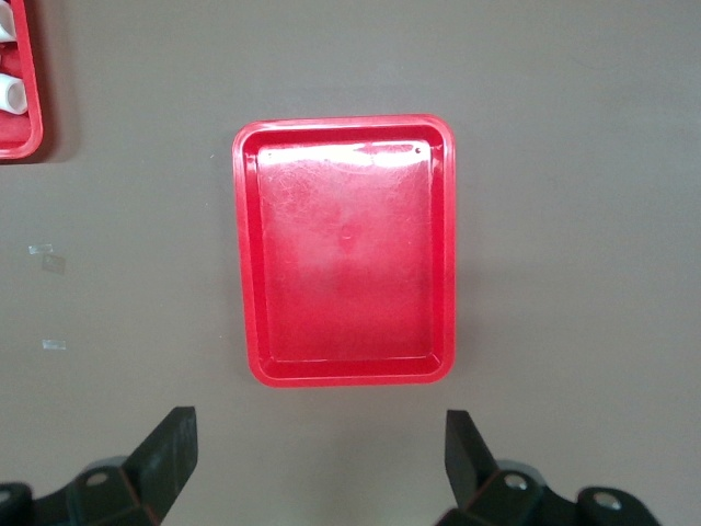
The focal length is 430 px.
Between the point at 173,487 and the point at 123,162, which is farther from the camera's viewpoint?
the point at 123,162

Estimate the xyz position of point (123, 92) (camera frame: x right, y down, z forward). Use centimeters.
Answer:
(-28.6, -21.4, 52.2)

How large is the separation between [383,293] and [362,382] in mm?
119

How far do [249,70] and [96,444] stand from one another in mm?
553

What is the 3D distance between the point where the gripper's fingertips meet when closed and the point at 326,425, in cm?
45.4

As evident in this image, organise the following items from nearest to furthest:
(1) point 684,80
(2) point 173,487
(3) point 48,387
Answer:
(2) point 173,487, (1) point 684,80, (3) point 48,387

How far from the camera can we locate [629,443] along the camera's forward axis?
1.915 ft

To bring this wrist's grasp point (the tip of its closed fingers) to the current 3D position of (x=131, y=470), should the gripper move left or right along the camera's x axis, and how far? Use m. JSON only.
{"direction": "left", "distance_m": 0.049}

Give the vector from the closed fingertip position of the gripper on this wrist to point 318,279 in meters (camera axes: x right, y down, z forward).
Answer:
(-0.035, -0.040, 0.390)

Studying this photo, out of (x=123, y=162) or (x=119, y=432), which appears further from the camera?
(x=119, y=432)

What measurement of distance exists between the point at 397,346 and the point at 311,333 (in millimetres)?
115

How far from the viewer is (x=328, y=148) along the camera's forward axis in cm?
52.7

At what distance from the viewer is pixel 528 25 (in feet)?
1.65

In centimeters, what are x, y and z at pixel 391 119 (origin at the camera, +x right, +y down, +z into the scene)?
(4.5, -17.0, 49.7)

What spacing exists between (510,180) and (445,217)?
0.10m

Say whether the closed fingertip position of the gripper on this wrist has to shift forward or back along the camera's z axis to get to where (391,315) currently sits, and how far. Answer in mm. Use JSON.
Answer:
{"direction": "forward", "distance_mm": 396}

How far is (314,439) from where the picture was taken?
59.1 cm

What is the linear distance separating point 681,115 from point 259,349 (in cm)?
60.0

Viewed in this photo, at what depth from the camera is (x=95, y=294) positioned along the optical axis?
56.3cm

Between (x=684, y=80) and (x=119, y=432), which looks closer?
(x=684, y=80)

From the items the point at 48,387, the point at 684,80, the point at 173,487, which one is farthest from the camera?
the point at 48,387

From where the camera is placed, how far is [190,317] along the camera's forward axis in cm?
56.6

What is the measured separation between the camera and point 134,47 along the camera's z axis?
20.20 inches

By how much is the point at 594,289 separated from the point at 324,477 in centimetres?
44.9

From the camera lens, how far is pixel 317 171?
1.745 ft

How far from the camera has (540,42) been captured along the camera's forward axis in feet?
1.66

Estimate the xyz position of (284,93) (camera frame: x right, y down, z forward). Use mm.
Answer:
(-85, -210, 519)
